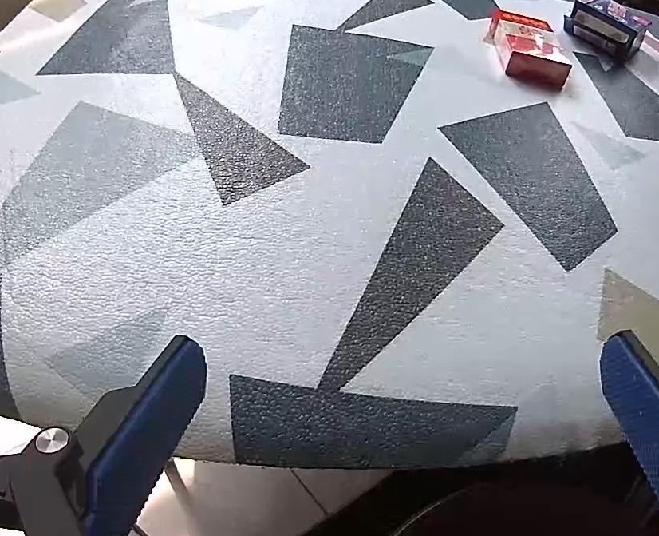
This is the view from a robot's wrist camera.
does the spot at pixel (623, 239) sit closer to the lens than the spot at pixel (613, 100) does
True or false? True
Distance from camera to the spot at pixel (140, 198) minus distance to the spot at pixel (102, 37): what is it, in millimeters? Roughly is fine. -88 mm
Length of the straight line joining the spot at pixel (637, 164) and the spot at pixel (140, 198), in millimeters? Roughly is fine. 338 mm
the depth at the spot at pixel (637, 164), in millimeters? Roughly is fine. 308 mm
